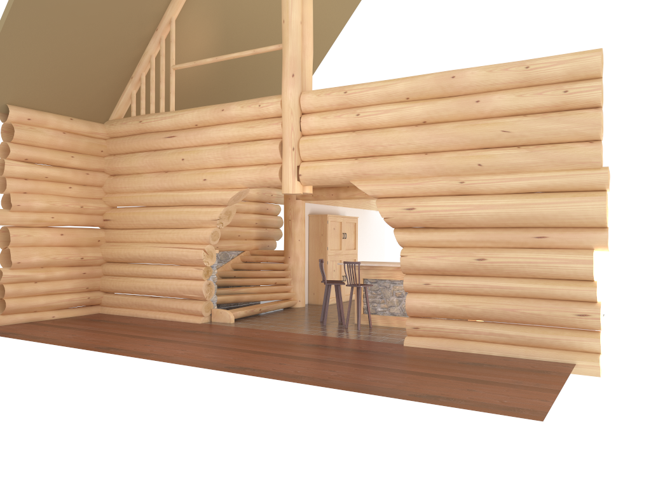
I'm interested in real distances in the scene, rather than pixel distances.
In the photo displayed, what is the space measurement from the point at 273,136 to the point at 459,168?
12.4 feet

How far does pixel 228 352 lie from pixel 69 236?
590cm

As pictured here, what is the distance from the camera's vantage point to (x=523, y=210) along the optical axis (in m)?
8.38

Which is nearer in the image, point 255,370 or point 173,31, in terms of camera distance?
point 255,370

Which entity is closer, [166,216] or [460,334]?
[460,334]

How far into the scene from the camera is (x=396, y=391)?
650 centimetres

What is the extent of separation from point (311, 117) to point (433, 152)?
95.7 inches

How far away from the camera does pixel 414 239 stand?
9.37m

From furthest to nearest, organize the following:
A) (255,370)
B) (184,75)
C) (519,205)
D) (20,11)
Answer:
(184,75) → (20,11) → (519,205) → (255,370)

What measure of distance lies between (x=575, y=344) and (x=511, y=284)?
3.99 feet

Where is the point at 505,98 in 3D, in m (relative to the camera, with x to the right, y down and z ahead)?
(2.75, -2.24, 8.64)

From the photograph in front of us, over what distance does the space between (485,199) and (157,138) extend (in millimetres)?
7239

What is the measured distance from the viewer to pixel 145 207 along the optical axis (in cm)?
1267

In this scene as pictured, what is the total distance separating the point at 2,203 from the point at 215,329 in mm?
5095

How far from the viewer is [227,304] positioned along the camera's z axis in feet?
47.2

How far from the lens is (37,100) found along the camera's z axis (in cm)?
1155

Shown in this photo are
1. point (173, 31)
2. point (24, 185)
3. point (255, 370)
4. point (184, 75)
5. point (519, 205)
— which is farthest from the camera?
point (184, 75)

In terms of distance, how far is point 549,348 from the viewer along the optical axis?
831 centimetres

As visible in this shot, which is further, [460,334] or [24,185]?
[24,185]

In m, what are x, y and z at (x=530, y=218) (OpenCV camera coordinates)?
(3.04, -0.37, 8.37)

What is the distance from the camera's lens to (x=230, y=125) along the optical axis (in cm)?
1133

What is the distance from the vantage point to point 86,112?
12575mm

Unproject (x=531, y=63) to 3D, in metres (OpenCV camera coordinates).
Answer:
(3.08, -2.71, 8.45)
